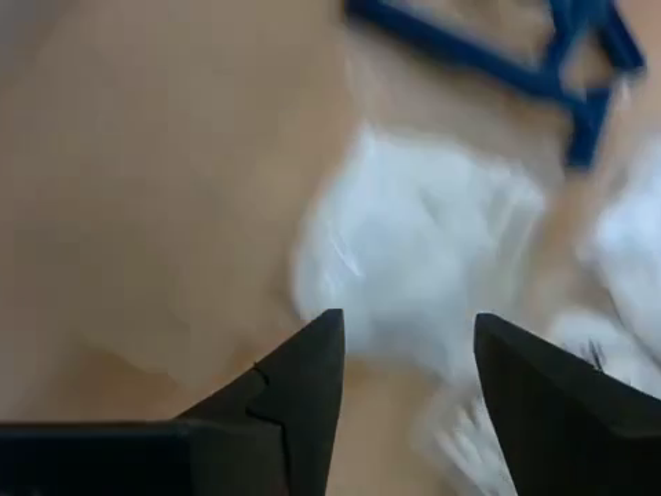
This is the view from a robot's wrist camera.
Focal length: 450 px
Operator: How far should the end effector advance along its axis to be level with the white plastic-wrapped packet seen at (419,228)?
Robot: 2.0in more.
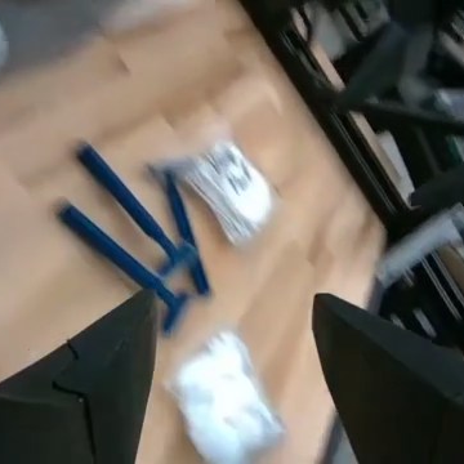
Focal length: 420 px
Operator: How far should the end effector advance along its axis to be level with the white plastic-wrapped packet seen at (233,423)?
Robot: 4.9in more.
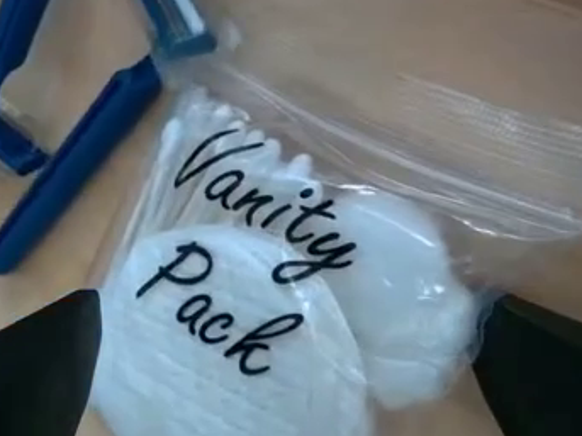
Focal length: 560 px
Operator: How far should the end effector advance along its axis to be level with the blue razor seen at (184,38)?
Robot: 1.3in more.
